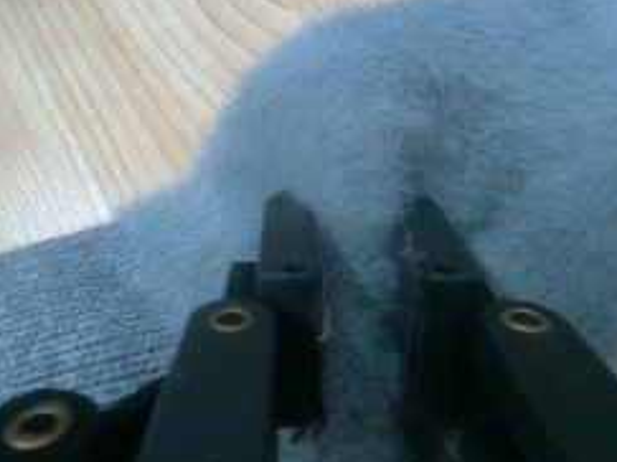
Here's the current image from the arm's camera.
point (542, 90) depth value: 9.4cm
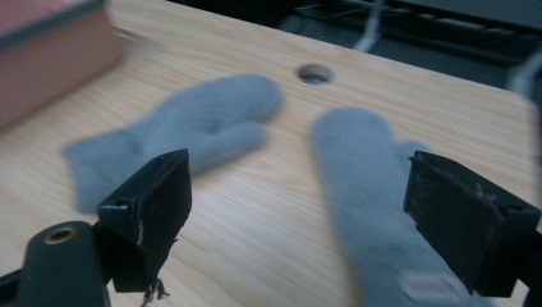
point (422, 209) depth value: 8.5cm
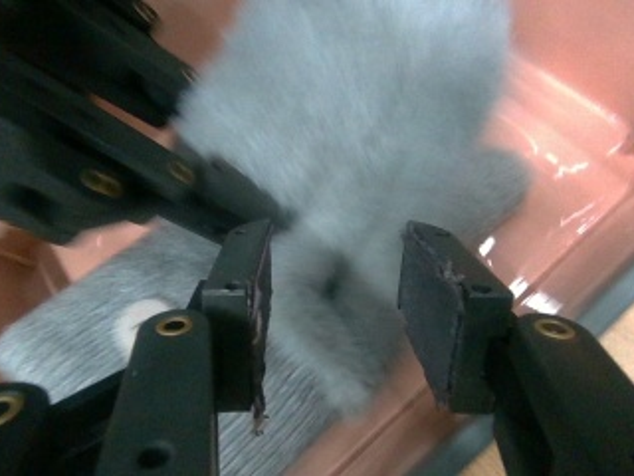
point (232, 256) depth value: 8.2cm
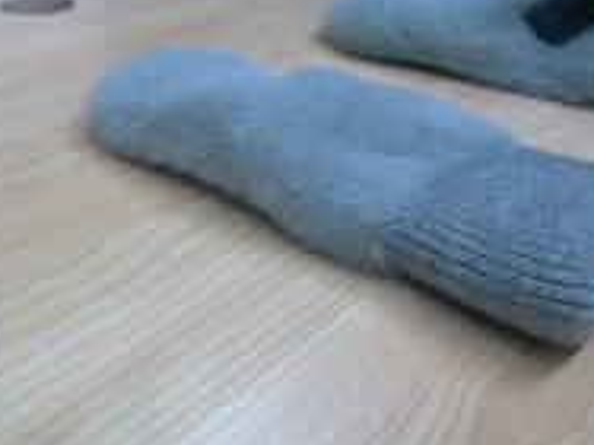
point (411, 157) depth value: 24.0cm
